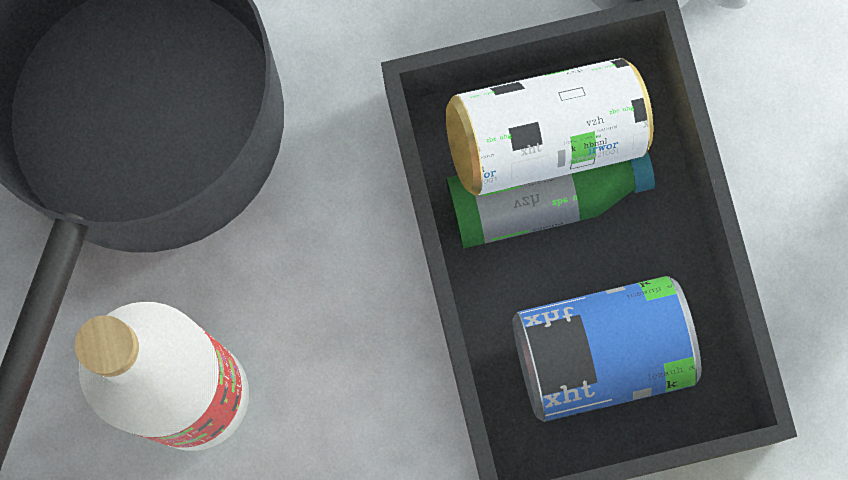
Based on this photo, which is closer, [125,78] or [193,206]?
[193,206]

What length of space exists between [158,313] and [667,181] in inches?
15.39

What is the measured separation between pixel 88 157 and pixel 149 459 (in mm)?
214

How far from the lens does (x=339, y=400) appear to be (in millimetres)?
1182

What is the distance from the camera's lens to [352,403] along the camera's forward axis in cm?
118.2

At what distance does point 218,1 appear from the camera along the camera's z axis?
1218 millimetres

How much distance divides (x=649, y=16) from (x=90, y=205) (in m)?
0.404

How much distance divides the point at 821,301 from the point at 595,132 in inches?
8.38

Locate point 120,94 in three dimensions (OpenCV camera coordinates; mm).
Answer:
(-213, -102, 1218)

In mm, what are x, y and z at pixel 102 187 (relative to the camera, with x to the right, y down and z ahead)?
(-223, -36, 1207)

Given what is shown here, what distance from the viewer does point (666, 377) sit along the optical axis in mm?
1117

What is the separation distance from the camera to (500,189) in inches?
44.06

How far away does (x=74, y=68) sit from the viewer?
1222mm

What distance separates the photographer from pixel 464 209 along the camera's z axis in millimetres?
1150

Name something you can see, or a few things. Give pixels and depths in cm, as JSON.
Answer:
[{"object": "bottle", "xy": [545, 201], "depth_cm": 115.2}]

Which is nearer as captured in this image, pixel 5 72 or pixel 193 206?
pixel 193 206

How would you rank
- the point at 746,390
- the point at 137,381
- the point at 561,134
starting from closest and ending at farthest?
the point at 137,381 → the point at 561,134 → the point at 746,390

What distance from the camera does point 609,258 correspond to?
1.192m
